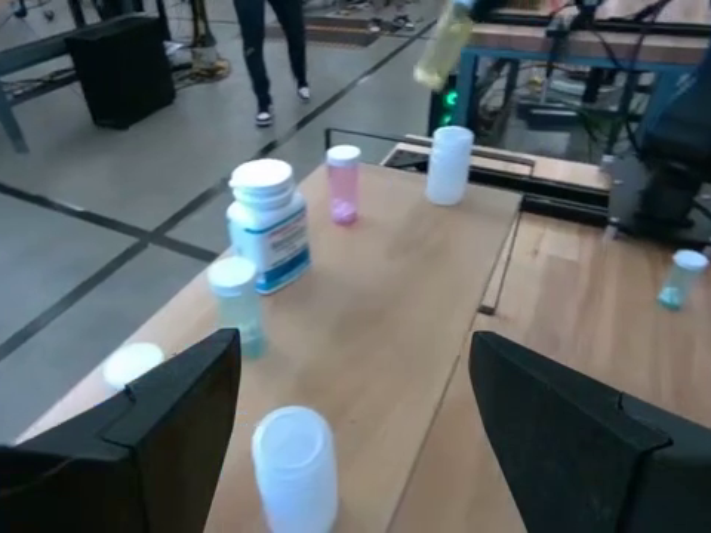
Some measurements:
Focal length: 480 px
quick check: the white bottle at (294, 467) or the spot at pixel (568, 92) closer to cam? white bottle at (294, 467)
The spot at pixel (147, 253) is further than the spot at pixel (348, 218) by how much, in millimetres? 1585
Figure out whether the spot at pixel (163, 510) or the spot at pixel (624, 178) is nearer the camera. spot at pixel (163, 510)
